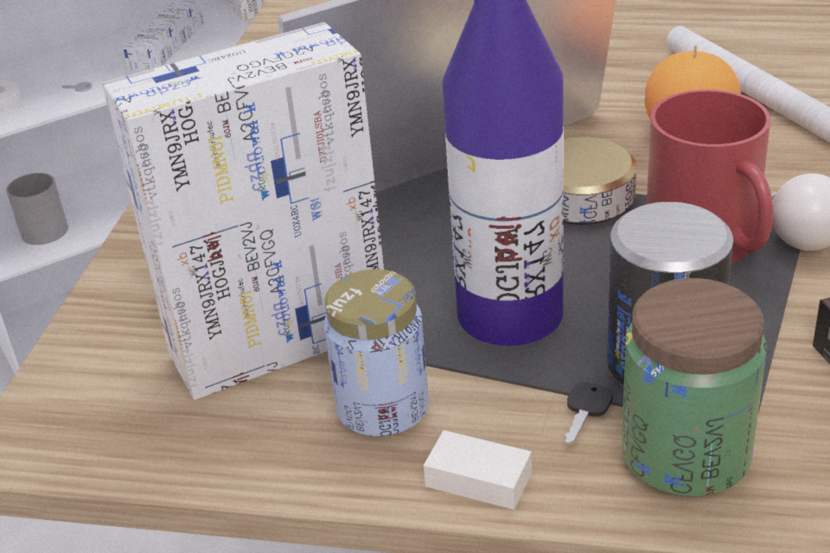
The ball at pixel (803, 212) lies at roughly 0.868 m from the camera.
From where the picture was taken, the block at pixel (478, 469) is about 0.723 m away.
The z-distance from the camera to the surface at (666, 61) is 1.023 m.
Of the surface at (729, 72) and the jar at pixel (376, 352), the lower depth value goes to the jar at pixel (376, 352).
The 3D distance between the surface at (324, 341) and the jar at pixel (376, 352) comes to 0.119 m.
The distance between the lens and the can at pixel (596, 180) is 0.937 m.
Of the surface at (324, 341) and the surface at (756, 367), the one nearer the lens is the surface at (756, 367).
